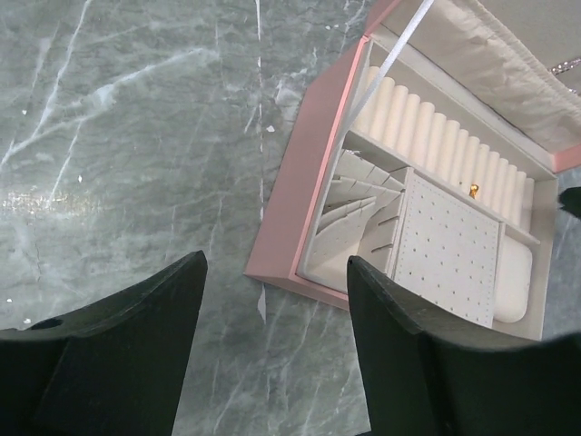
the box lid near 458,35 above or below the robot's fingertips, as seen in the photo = Above.
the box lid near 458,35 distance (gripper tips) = 0.201 m.
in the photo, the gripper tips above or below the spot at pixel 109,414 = Above.
